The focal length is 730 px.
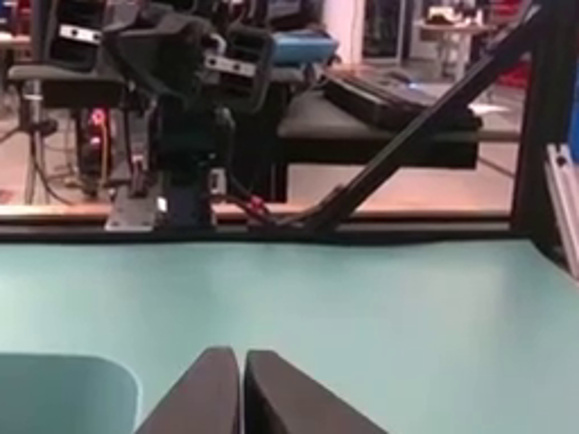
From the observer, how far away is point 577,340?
0.65 meters

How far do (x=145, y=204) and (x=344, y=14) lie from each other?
12.572 feet

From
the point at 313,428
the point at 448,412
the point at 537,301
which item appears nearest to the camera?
the point at 313,428

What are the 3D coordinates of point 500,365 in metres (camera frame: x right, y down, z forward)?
(0.164, 0.118, 0.605)

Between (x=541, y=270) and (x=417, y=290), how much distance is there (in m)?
0.15

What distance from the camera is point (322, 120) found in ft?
4.10

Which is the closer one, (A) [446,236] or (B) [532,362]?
(B) [532,362]

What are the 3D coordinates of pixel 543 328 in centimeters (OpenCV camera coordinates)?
(21.7, 9.9, 67.3)

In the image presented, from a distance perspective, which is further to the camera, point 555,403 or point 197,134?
point 197,134

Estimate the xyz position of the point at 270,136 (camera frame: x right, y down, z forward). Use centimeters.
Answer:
(-3.6, -12.8, 119.1)

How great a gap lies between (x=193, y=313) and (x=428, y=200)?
0.42 m

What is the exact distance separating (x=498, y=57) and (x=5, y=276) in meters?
0.56

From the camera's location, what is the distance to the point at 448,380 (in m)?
0.58

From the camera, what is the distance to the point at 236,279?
76.4cm

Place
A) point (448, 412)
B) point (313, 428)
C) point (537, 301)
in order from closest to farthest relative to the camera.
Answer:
point (313, 428)
point (448, 412)
point (537, 301)

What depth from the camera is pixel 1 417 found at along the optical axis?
0.38 metres

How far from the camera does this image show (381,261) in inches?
32.37

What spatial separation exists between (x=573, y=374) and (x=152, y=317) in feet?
1.16

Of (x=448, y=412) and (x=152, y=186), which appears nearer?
(x=448, y=412)

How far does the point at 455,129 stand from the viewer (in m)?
0.94

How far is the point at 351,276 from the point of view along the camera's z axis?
777mm

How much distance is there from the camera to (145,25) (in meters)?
0.57

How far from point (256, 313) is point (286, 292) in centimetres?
5.6
